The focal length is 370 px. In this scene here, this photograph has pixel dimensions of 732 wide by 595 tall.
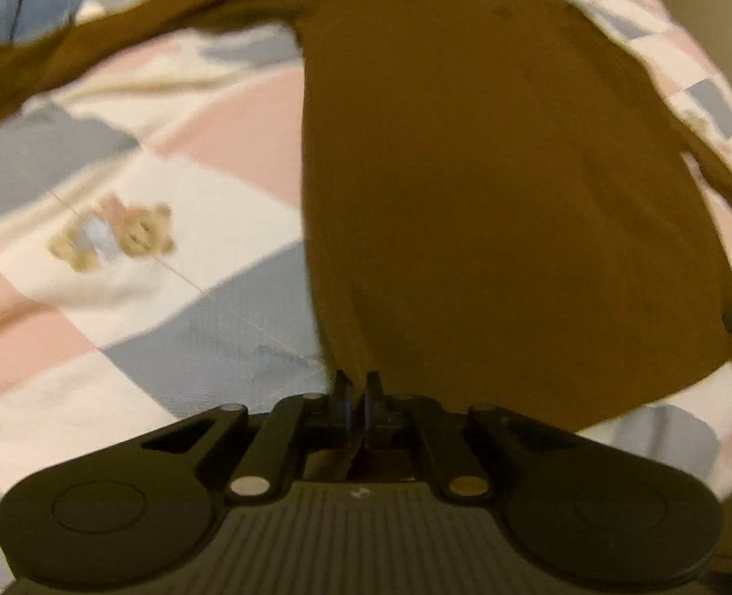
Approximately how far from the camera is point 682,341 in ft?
0.692

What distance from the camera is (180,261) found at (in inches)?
7.30

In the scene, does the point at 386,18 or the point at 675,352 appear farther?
the point at 386,18

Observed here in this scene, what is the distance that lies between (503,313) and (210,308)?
155 millimetres

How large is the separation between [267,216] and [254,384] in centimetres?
9.2

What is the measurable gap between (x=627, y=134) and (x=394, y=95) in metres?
0.240

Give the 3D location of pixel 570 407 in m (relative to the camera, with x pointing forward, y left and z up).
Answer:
(0.187, -0.117, -0.063)

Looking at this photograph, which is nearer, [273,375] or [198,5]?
[273,375]

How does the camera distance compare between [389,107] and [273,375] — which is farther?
[389,107]

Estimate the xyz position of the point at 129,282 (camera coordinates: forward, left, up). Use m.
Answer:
(0.176, 0.129, 0.008)

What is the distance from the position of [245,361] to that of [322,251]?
0.070 metres

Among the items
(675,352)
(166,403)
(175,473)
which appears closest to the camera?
(175,473)

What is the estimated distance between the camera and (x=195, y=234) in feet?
0.627

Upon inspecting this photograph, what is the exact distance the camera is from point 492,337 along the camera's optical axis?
19.1 cm

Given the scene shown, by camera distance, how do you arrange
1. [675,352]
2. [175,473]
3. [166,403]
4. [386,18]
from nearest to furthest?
[175,473] → [166,403] → [675,352] → [386,18]

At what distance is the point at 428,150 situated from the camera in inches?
8.63

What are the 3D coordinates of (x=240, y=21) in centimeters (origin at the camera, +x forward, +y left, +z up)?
(25.2, 11.1, 24.3)

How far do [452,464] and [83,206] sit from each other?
240 millimetres

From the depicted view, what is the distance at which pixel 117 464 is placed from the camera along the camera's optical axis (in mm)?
59

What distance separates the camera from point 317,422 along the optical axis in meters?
0.096

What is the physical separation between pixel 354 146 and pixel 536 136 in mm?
142

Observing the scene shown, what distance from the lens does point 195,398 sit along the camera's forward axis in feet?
0.552

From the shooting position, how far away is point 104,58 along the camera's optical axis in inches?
8.56
